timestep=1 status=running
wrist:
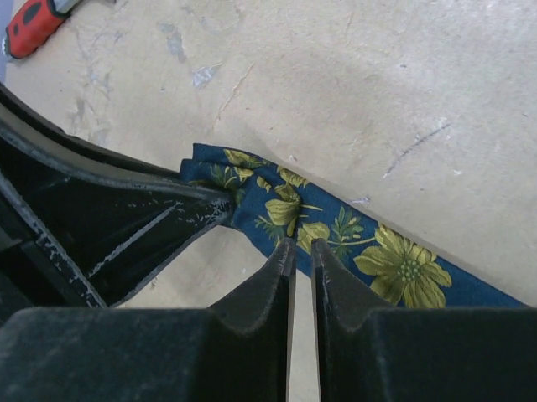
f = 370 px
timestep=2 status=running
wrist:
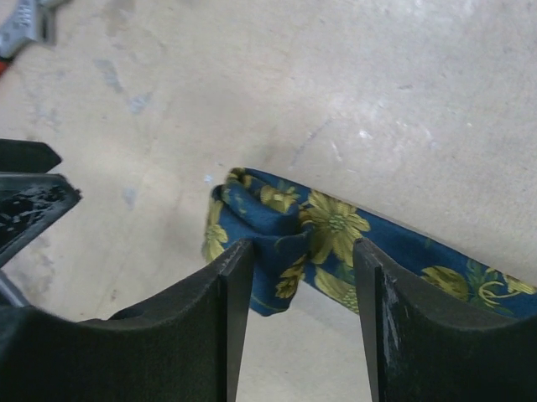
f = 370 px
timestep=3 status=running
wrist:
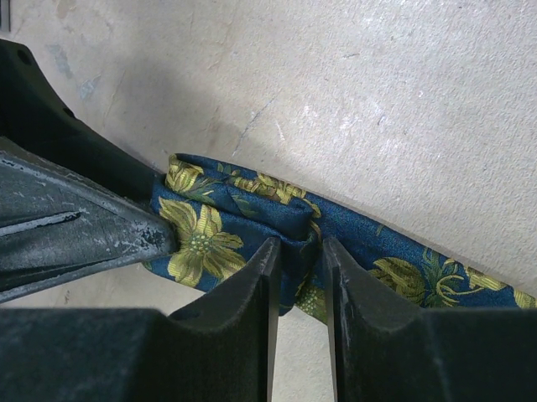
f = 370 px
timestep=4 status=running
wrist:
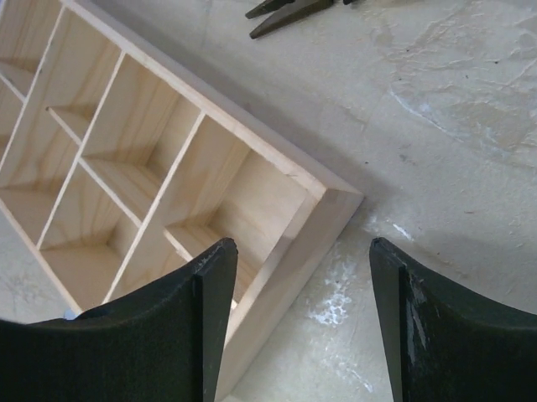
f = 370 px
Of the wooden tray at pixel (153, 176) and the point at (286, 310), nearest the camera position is the point at (286, 310).
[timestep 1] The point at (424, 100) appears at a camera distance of fifteen centimetres.
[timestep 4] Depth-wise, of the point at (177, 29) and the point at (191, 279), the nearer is the point at (191, 279).
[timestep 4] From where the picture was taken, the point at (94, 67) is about twenty-eight centimetres away.
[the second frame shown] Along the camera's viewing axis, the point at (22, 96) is thirty-seven centimetres out.
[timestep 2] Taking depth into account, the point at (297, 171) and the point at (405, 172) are six centimetres apart.
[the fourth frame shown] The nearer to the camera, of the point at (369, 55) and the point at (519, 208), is the point at (519, 208).
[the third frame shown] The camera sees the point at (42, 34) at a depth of twenty-nine centimetres.
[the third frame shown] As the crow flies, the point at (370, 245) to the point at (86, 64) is twenty-three centimetres.
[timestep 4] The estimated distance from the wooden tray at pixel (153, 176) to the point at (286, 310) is thirteen centimetres.
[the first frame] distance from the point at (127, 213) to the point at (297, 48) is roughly twelve centimetres
